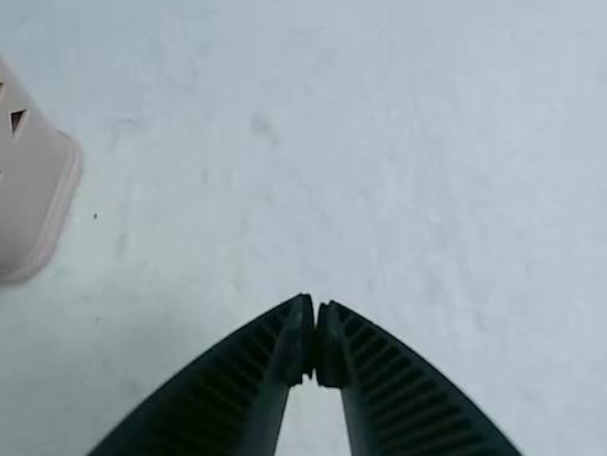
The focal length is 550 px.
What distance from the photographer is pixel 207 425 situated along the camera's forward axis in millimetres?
93

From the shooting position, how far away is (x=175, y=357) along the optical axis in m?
0.218

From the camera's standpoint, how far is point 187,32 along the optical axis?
284mm

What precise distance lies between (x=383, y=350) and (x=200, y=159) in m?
0.164

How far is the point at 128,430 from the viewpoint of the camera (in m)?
0.092

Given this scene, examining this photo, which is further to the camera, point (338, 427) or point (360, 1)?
point (360, 1)

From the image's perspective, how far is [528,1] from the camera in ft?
0.913

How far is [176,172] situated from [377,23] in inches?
4.88

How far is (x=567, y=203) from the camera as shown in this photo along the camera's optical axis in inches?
9.12

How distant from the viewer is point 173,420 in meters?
0.094

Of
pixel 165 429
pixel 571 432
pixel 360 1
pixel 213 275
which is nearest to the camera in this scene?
pixel 165 429

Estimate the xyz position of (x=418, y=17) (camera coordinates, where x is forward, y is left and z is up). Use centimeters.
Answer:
(27.9, -5.8, 10.5)

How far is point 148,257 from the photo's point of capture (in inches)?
9.29

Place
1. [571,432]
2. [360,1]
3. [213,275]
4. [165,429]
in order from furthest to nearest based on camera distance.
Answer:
1. [360,1]
2. [213,275]
3. [571,432]
4. [165,429]

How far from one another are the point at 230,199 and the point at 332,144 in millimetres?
52

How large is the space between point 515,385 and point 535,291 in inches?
1.53

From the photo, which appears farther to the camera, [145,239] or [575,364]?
[145,239]

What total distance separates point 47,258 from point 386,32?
0.186 meters

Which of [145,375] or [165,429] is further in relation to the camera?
[145,375]

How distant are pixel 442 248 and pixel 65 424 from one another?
0.160 meters

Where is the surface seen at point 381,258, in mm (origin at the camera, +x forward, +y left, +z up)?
(228, -32, -13)

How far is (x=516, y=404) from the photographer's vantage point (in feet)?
0.655

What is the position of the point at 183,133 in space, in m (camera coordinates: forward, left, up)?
(0.260, 0.054, 0.043)
